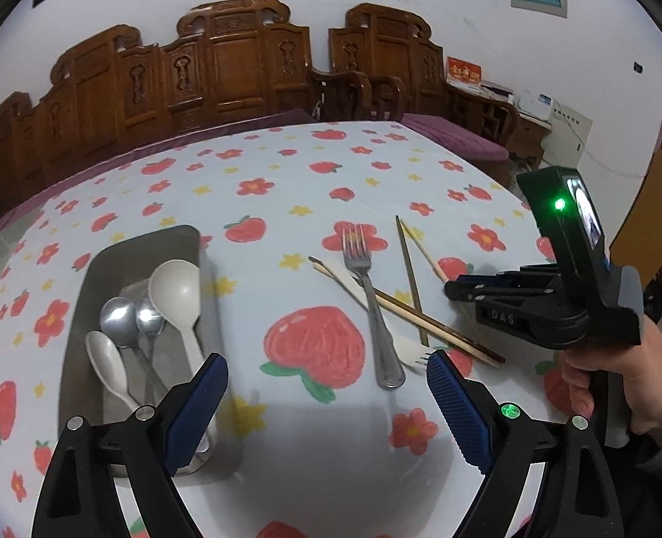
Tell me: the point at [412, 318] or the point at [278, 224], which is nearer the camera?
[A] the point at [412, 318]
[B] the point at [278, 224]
[A] the point at [412, 318]
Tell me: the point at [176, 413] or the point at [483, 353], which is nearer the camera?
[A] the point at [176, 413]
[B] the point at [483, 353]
[A] the point at [176, 413]
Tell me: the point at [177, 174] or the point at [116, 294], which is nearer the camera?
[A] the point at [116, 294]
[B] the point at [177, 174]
[A] the point at [116, 294]
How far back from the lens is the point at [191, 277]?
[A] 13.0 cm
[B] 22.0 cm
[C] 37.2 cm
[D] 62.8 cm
[B] 22.0 cm
